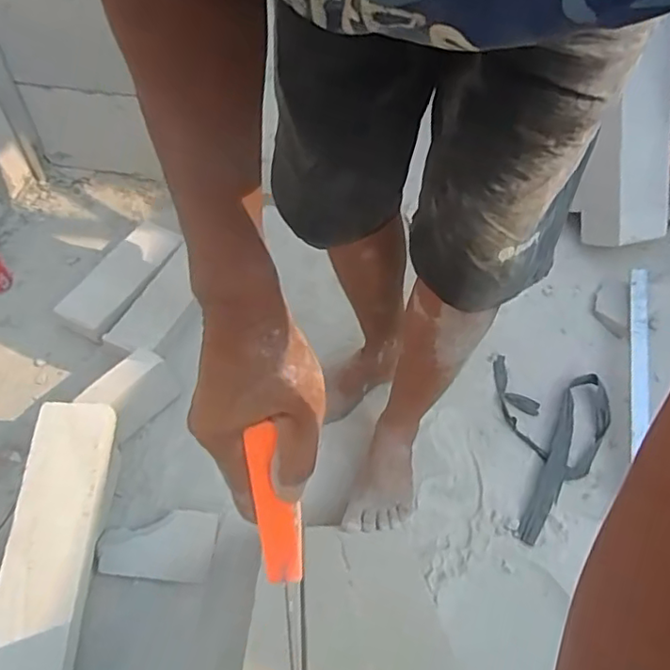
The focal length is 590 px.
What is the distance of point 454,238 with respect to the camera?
24.29 inches

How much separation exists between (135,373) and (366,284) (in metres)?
0.412

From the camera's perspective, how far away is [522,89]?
19.62 inches

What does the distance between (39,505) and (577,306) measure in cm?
105.5

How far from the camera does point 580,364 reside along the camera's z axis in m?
1.149

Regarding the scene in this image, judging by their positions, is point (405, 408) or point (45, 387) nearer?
point (405, 408)

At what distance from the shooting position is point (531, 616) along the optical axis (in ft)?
2.913

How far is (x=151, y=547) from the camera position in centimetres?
90.4

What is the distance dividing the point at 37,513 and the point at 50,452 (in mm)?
83

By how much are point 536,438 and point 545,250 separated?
1.494 feet

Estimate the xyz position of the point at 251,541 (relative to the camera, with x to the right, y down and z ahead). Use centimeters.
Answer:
(-13.0, 32.3, 92.0)

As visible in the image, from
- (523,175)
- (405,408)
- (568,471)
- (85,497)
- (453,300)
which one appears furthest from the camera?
(568,471)

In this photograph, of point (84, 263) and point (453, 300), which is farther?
point (84, 263)

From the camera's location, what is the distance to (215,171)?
34.1 centimetres

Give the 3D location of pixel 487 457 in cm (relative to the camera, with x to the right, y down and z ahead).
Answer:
(26.8, 21.5, 103.0)

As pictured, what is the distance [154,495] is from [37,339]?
0.434 meters

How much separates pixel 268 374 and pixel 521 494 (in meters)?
0.790

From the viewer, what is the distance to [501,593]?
90.4cm

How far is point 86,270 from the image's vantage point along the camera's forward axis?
1.206 meters

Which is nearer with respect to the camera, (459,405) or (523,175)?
(523,175)

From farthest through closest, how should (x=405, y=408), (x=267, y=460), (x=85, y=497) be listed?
(x=405, y=408), (x=85, y=497), (x=267, y=460)

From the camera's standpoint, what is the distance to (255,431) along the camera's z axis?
331 mm

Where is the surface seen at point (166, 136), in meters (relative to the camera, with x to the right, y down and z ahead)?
(-0.096, -0.113, 0.335)
